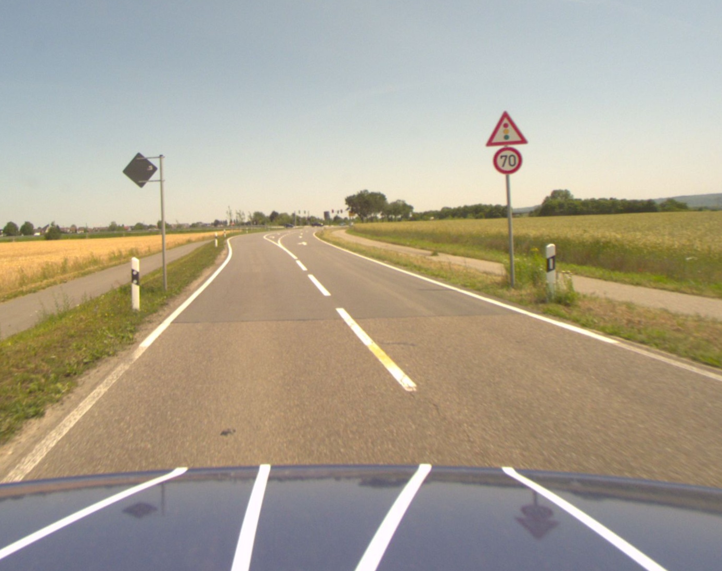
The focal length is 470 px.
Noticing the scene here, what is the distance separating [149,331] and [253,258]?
1409 cm

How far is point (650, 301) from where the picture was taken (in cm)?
1245

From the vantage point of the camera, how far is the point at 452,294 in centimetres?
1123

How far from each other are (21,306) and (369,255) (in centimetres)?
1534

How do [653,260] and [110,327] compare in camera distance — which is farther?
[653,260]

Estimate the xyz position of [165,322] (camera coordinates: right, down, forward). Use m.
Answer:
(-3.46, 0.67, 7.91)

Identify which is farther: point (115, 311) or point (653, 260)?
point (653, 260)

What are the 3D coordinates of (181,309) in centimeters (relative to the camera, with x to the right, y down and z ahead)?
(-357, 50, 890)

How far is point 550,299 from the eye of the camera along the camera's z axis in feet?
30.1

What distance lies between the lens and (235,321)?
7.99m

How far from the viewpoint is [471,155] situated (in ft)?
35.1

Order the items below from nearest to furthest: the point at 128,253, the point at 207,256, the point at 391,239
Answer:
the point at 207,256
the point at 128,253
the point at 391,239

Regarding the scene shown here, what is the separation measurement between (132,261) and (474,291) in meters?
25.0

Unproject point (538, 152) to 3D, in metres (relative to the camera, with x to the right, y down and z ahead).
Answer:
(3.51, -2.79, 10.48)

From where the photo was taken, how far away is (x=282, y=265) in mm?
18365

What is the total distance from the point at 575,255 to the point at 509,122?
35.8ft

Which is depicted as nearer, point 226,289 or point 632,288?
point 226,289

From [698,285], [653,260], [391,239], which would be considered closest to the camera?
[698,285]

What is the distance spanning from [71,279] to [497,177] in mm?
17818

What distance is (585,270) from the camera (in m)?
17.8

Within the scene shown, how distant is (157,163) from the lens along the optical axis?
9835mm

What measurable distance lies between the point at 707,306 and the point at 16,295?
742 inches

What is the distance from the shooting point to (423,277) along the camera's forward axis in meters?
14.5
